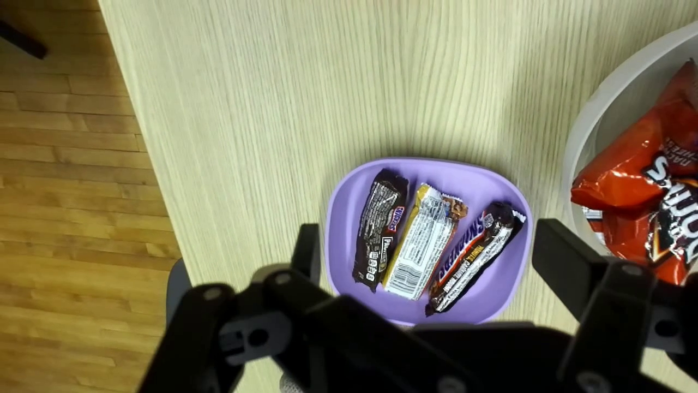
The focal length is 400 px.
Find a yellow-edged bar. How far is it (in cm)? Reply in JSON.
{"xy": [420, 243], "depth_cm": 37.0}
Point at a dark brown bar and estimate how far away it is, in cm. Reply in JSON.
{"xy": [380, 229], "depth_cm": 37.3}
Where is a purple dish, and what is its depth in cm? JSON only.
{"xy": [341, 234], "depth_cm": 40.4}
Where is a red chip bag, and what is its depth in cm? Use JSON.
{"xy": [632, 168], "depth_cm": 25.2}
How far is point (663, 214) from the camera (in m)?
0.252
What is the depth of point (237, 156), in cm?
39.5
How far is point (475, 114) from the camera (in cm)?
34.0
